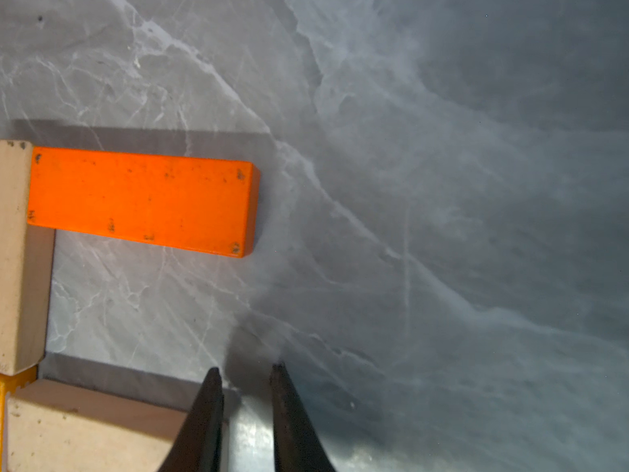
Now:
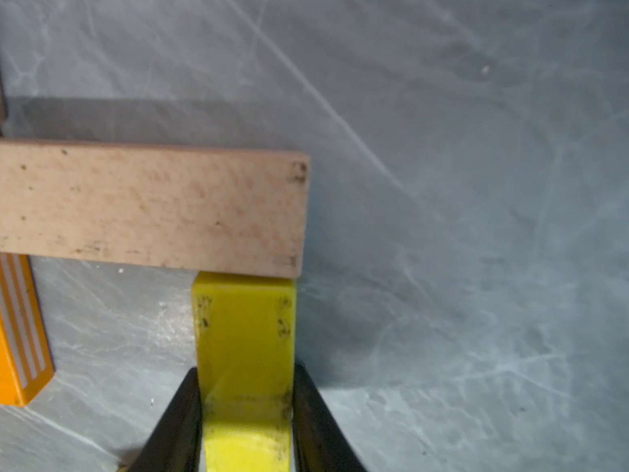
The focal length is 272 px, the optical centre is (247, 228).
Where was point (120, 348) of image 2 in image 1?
out of view
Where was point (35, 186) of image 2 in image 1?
[43, 433]
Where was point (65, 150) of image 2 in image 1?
[65, 416]
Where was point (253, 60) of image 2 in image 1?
[201, 363]
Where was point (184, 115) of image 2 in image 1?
[153, 386]
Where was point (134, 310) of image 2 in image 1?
out of view
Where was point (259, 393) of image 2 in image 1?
out of view
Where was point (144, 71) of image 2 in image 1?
[132, 352]
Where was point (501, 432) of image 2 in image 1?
out of view
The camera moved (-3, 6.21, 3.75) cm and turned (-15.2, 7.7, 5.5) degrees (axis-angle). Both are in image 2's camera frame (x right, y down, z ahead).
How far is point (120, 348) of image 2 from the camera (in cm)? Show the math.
Match in image 1: out of view, so can't triangulate
Depth ≈ 10.1 cm
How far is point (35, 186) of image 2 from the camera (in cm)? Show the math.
Match in image 1: (43, 433)
Lens distortion: small, but non-square pixels can throw off triangulation
Depth ≈ 7.1 cm
